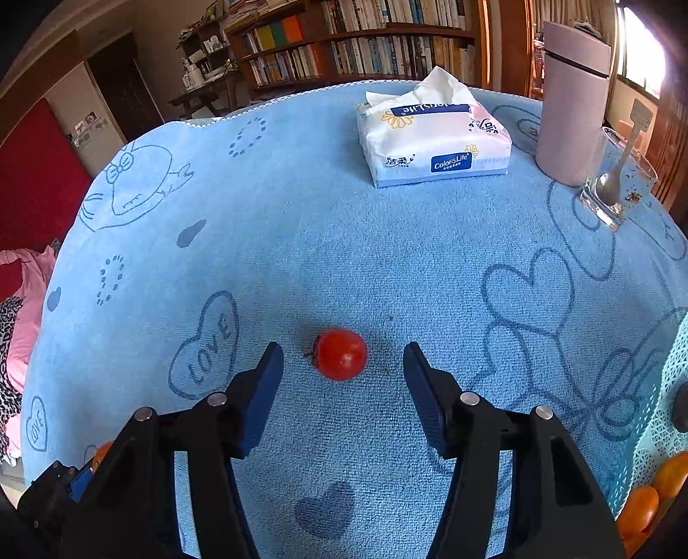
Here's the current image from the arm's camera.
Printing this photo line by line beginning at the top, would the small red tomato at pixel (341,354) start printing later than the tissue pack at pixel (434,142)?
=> yes
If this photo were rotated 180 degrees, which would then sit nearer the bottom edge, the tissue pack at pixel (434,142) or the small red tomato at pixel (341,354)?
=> the tissue pack
